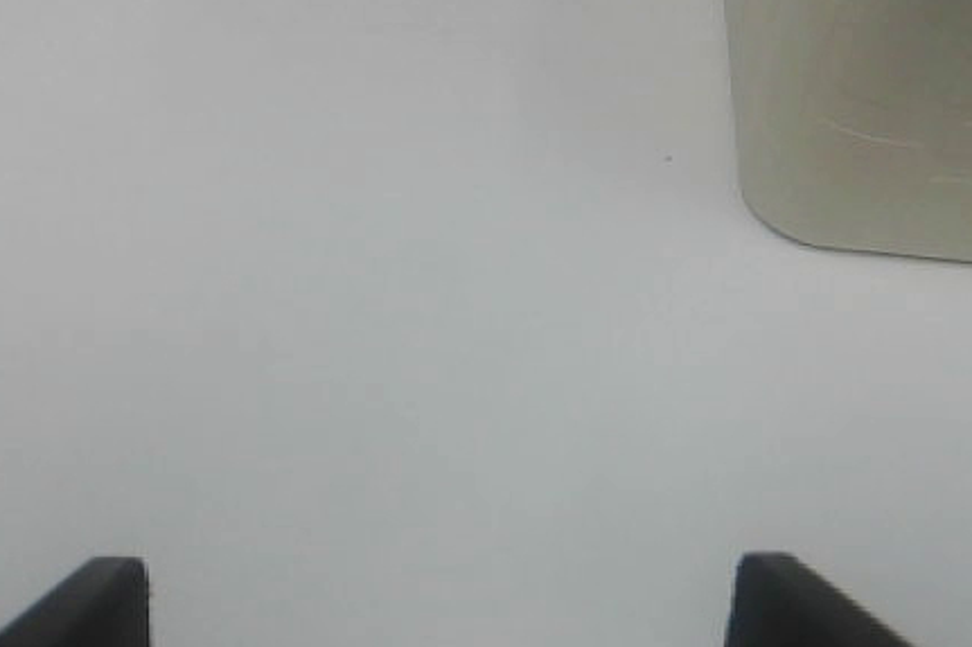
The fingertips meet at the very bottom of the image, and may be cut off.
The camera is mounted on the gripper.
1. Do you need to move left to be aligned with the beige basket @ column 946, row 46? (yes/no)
no
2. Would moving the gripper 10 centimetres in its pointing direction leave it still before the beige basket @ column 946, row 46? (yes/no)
yes
